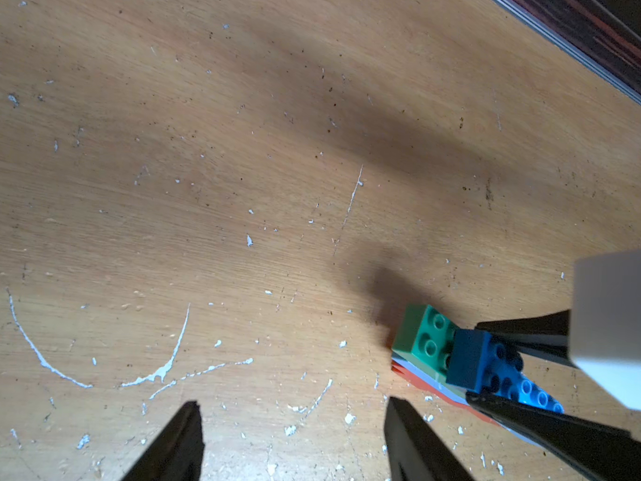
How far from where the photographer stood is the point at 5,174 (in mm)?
164

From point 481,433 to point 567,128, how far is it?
39.8 centimetres

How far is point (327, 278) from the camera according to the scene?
258 mm

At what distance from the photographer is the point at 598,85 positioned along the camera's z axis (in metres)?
0.54

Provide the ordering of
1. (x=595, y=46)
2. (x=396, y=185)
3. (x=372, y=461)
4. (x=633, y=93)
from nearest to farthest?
1. (x=372, y=461)
2. (x=396, y=185)
3. (x=595, y=46)
4. (x=633, y=93)

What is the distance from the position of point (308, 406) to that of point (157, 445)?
0.584 feet

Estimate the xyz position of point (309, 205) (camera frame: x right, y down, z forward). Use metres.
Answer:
(-0.010, -0.027, 0.259)

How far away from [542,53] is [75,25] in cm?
55.8

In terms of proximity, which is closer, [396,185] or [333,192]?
[333,192]

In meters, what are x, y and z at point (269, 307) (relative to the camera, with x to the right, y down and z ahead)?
(-0.039, 0.047, 0.232)

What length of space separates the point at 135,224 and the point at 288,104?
0.15 meters

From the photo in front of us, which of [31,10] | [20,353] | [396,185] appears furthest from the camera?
[396,185]

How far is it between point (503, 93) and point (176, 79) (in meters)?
0.39

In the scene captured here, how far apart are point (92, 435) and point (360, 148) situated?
0.916 ft

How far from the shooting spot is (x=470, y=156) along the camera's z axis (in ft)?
1.19

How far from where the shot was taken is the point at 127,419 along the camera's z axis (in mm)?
180

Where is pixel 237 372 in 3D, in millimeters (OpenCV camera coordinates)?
(-59, 86, 215)

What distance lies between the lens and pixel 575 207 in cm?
45.1

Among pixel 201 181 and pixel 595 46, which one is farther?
pixel 595 46

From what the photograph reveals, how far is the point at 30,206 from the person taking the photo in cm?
16.8

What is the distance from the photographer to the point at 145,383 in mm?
187

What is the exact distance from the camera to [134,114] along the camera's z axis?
0.20 meters

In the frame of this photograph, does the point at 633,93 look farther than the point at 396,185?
Yes
